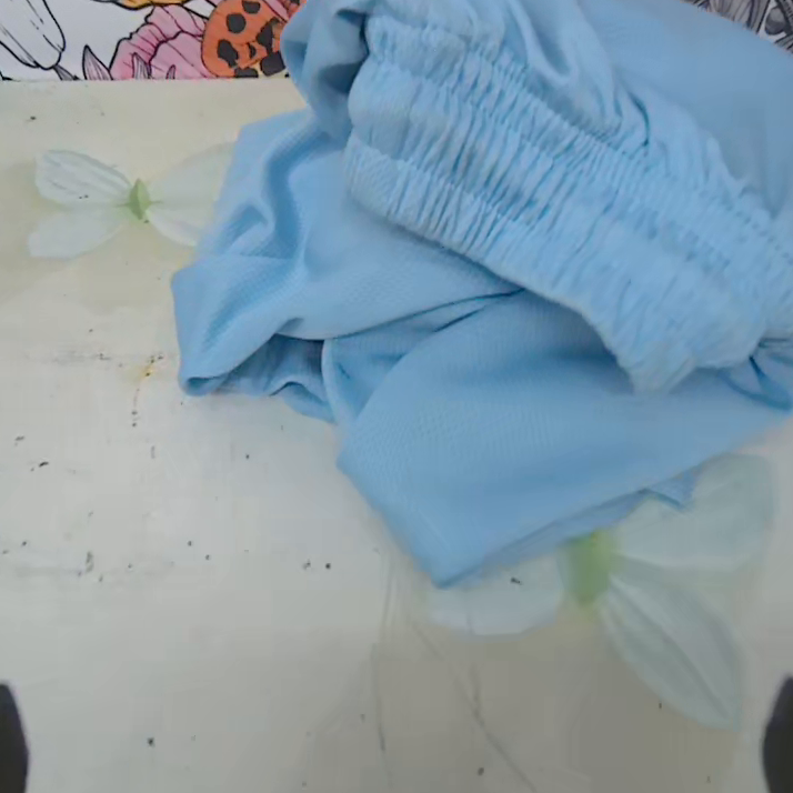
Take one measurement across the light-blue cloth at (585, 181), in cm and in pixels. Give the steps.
Physical size ~ 16.2 cm
Opposite edges: (355, 482), (713, 16)
Size in pixels = sqrt((713 - 355)**2 + (482 - 16)**2) = 588 px
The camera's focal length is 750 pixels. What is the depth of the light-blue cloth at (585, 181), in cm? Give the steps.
Depth = focal length * physical size / size in pixels = 750 * 16.2 / 588 = 20.7 cm
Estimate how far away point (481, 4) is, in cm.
18.9
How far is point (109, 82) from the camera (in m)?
0.419
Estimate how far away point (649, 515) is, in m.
0.227
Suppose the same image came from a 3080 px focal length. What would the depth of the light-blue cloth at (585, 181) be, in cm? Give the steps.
Depth = focal length * physical size / size in pixels = 3080 * 16.2 / 588 = 84.9 cm
